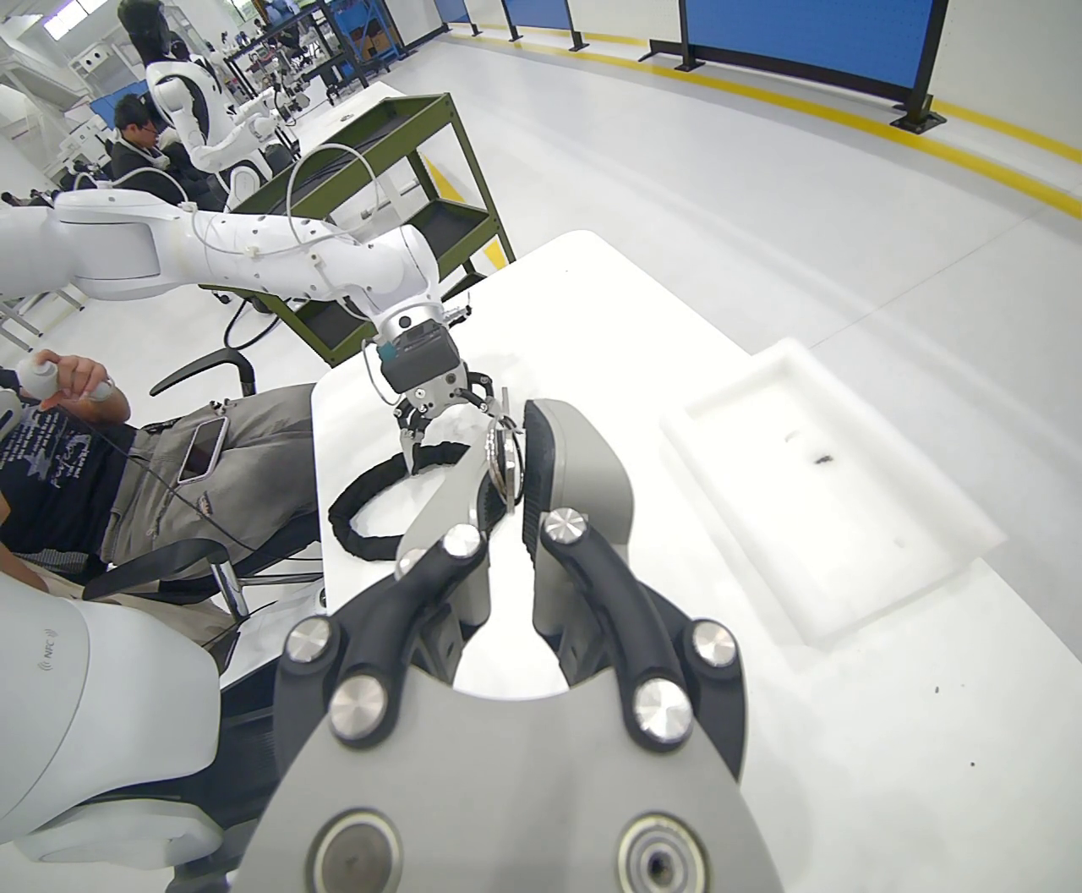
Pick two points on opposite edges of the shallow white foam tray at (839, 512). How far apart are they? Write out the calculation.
Physical size ≈ 25.0 cm
Edge pixels: (749, 361), (909, 595)
Size in the image = √((909 − 749)² + (595 − 361)²) = 283 px
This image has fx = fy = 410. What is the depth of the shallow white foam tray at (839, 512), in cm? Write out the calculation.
Distance = focal length × physical size / size in the image = 410 × 25.0 / 283 = 36.2 cm
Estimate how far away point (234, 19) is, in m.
3.652
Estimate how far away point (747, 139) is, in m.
1.804
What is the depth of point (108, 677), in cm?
34.4
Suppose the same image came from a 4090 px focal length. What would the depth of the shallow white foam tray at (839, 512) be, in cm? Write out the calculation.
Distance = focal length × physical size / size in the image = 4090 × 25.0 / 283 = 361.3 cm
